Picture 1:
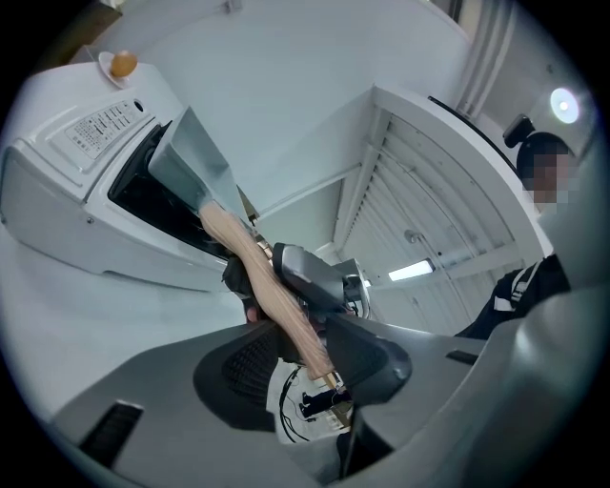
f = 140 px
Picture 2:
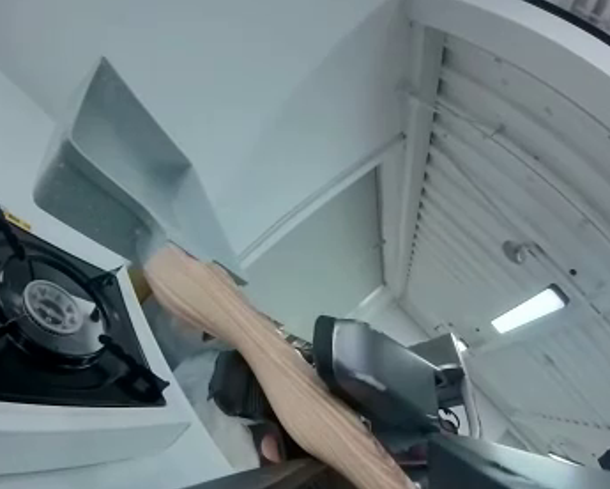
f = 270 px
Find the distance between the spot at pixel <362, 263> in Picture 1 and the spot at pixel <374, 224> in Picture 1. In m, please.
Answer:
2.01 m
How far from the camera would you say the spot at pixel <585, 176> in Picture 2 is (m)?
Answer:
1.02 m
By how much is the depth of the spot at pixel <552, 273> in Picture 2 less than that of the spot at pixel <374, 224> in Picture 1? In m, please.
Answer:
1.25 m
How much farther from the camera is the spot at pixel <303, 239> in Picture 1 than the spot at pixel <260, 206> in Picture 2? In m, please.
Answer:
2.06 m
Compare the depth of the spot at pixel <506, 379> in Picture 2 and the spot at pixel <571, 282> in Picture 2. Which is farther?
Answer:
the spot at pixel <506, 379> in Picture 2
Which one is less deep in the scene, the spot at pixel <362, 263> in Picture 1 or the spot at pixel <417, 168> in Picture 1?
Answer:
the spot at pixel <417, 168> in Picture 1
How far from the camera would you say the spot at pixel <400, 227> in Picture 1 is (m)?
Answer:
2.15 m
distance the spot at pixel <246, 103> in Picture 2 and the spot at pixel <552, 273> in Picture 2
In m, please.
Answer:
2.40 m
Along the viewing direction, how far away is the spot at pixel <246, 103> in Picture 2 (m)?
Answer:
1.28 m
